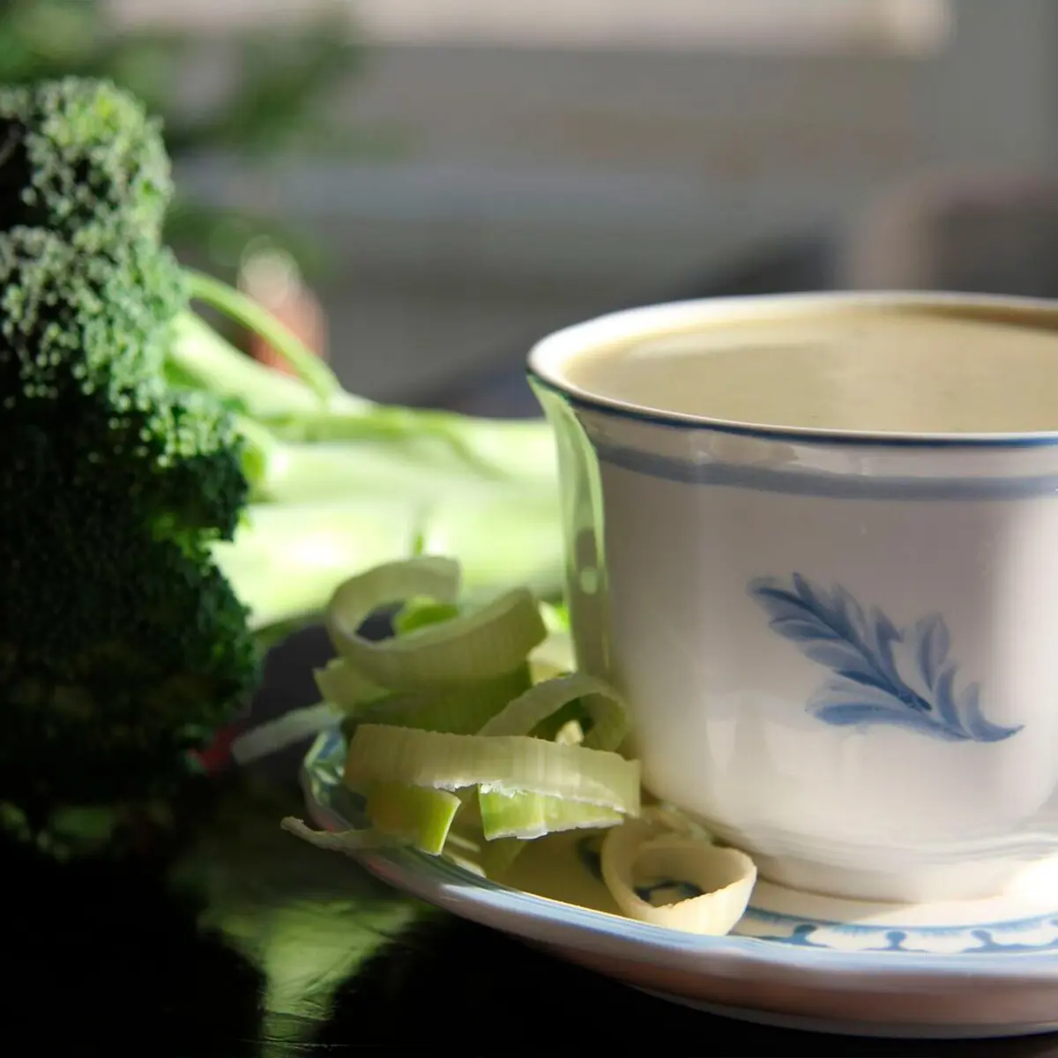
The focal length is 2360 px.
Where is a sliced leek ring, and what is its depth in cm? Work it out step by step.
Pixel: (491, 766)
Endpoints: (349, 749), (639, 781)
Apparent size = √((639 − 349)² + (781 − 749)²) = 292 px
Actual size ≈ 3.2 cm
Distance = focal length × actual size / apparent size = 2360 × 3.2 / 292 = 25.9 cm
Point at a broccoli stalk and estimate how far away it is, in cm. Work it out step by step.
Pixel: (361, 476)
Endpoints: (170, 375), (557, 562)
Apparent size = √((557 − 170)² + (562 − 375)²) = 430 px
Actual size ≈ 6.4 cm
Distance = focal length × actual size / apparent size = 2360 × 6.4 / 430 = 35.1 cm
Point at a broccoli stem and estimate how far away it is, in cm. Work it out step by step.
Pixel: (387, 531)
Endpoints: (216, 560), (555, 528)
Apparent size = √((555 − 216)² + (560 − 528)²) = 341 px
Actual size ≈ 4.9 cm
Distance = focal length × actual size / apparent size = 2360 × 4.9 / 341 = 33.9 cm
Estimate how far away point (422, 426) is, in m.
0.375
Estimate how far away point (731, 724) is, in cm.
25.5
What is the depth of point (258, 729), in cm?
31.1
